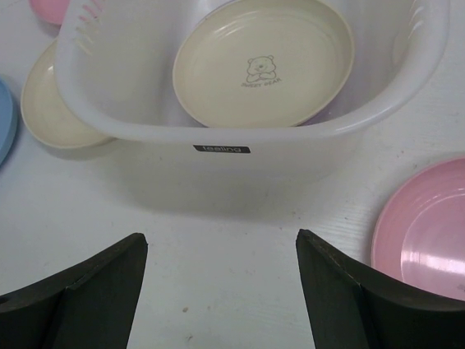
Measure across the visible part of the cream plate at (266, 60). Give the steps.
Real size ≈ 19.6 cm
Edges: (175, 62), (352, 62)
Size in pixels = 352 − 175 = 177 px
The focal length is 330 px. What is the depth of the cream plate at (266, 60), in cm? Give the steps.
Depth = focal length × real size ÷ size in pixels = 330 × 19.6 ÷ 177 = 36.5 cm
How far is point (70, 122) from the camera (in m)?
0.425
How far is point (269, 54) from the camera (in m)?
0.376
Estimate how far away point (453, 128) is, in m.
0.324
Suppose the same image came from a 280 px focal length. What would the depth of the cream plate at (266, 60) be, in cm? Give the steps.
Depth = focal length × real size ÷ size in pixels = 280 × 19.6 ÷ 177 = 31.0 cm
